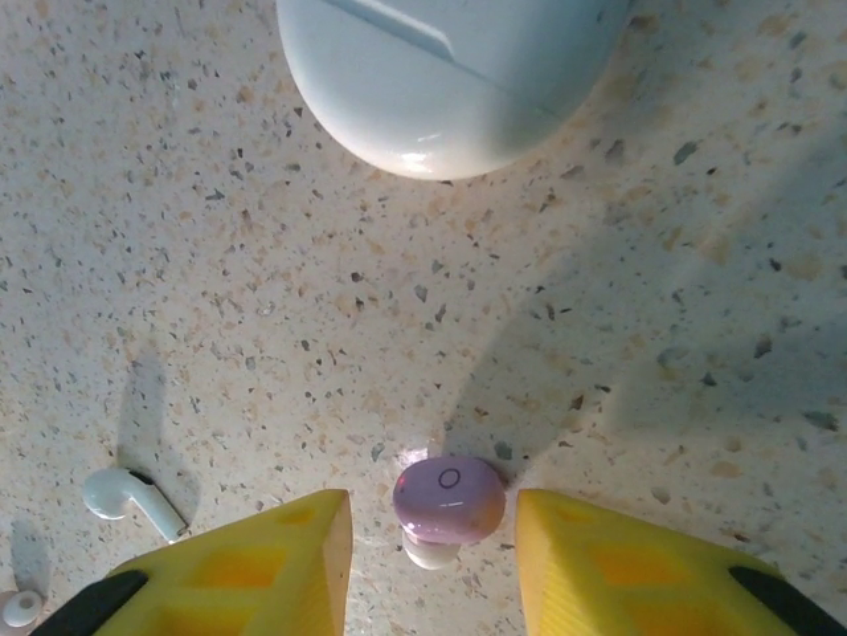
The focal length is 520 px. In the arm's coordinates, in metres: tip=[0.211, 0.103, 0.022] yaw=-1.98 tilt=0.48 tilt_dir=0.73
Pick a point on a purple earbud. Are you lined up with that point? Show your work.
Purple earbud: pixel (449, 501)
Going straight down, the gripper lands at: (433, 516)
Error right in the picture ≈ 0.003 m
Error up in the picture ≈ 0.003 m
Picture right, in the arm's axes = (cos(yaw), sin(yaw)) = (cos(-1.98), sin(-1.98)) = (-0.398, -0.917)
Picture up, in the arm's axes = (-sin(yaw), cos(yaw)) = (0.917, -0.398)
Move = error right · picture right + error up · picture up = 0.003 · (-0.398, -0.917) + 0.003 · (0.917, -0.398) = (0.002, -0.004) m
Target = tip + move = (0.211, 0.103) + (0.002, -0.004) = (0.213, 0.099) m
Length of the move = √(0.002² + (-0.004)²) = 0.004 m
Lined up (within 0.02 m)? 0.004 < 0.02, so yes
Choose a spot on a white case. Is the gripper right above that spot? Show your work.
White case: pixel (444, 80)
Going straight down, the gripper lands at: (433, 516)
Error right in the picture ≈ 0.007 m
Error up in the picture ≈ 0.070 m
Picture right, in the arm's axes = (cos(yaw), sin(yaw)) = (cos(-1.98), sin(-1.98)) = (-0.398, -0.917)
Picture up, in the arm's axes = (-sin(yaw), cos(yaw)) = (0.917, -0.398)
Move = error right · picture right + error up · picture up = 0.007 · (-0.398, -0.917) + 0.070 · (0.917, -0.398) = (0.061, -0.034) m
Target = tip + move = (0.211, 0.103) + (0.061, -0.034) = (0.272, 0.069) m
Length of the move = √(0.061² + (-0.034)²) = 0.070 m
Lined up (within 0.02 m)? 0.070 ≥ 0.02, so no
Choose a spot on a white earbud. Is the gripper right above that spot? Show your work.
White earbud: pixel (135, 496)
Going straight down, the gripper lands at: (433, 516)
Error right in the picture ≈ -0.098 m
Error up in the picture ≈ -0.028 m (measured in the arm's xy plane; from this camera angle, the point appears above the landing spot)
Picture right, in the arm's axes = (cos(yaw), sin(yaw)) = (cos(-1.98), sin(-1.98)) = (-0.398, -0.917)
Picture up, in the arm's axes = (-sin(yaw), cos(yaw)) = (0.917, -0.398)
Move = error right · picture right + error up · picture up = -0.098 · (-0.398, -0.917) + (-0.028) · (0.917, -0.398) = (0.013, 0.101) m
Target = tip + move = (0.211, 0.103) + (0.013, 0.101) = (0.224, 0.204) m
Length of the move = √(0.013² + 0.101²) = 0.102 m
Lined up (within 0.02 m)? 0.102 ≥ 0.02, so no
